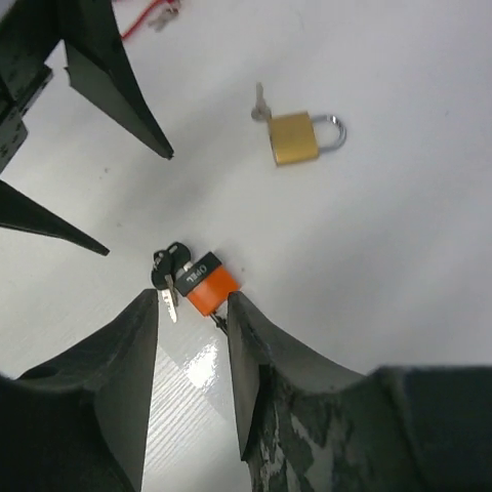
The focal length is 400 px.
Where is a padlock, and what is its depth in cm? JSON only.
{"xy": [294, 142], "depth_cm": 37.7}
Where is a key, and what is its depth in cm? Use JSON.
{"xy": [162, 272], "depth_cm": 36.9}
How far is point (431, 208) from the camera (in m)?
0.36
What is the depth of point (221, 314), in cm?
36.6
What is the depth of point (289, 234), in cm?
37.6
